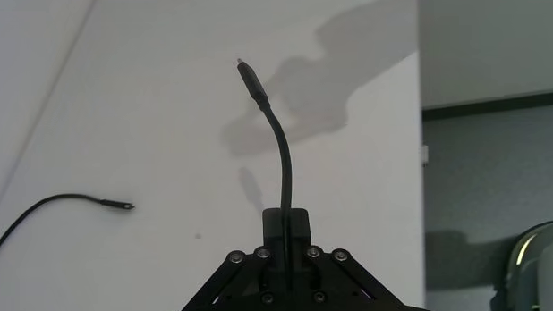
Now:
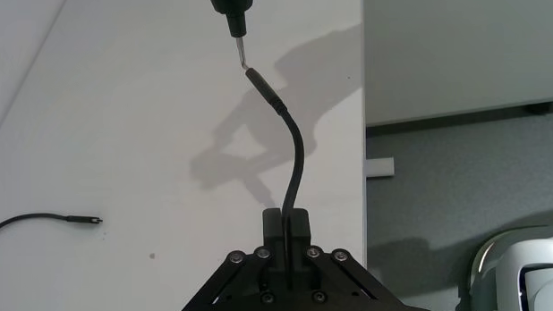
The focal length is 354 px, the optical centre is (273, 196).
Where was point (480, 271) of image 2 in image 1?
[518, 264]
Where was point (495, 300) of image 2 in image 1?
[535, 295]
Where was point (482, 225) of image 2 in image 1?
[522, 216]
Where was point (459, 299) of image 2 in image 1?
[494, 293]
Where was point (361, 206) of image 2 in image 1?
[413, 188]
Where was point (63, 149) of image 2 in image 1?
[98, 128]
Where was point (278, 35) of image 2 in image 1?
[320, 6]
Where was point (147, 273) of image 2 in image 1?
[183, 254]
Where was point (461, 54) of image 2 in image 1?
[508, 31]
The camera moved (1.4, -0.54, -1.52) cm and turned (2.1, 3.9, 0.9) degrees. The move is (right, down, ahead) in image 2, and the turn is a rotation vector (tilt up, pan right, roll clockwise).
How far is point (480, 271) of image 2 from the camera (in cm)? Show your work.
Same point in image 1: (518, 264)
Lens distortion: small
With the camera's turn undone = (518, 264) rotated by (-2.1, -3.9, -0.9) degrees = (487, 271)
Parallax in x = 487 - 480 = 7 px, too small to triangulate
Estimated depth ≈ 98.5 cm
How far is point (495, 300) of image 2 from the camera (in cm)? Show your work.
Same point in image 1: (535, 295)
Lens distortion: small
With the camera's turn undone = (535, 295) rotated by (-2.1, -3.9, -0.9) degrees = (503, 300)
Parallax in x = 503 - 495 = 8 px, too small to triangulate
Estimated depth ≈ 89.8 cm
